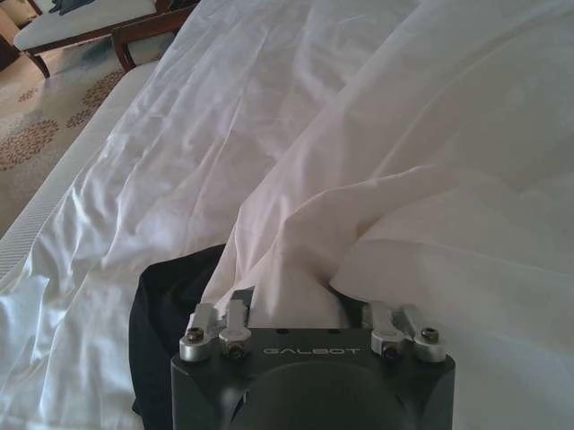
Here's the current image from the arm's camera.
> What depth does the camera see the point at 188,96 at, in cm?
Roughly 85 cm from the viewpoint.
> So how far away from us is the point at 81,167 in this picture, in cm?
Maybe 116 cm.
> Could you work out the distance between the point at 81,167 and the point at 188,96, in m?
I get 0.55 m.
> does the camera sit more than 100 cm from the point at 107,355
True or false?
false
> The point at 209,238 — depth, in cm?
The depth is 54 cm.
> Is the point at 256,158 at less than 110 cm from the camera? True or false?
true
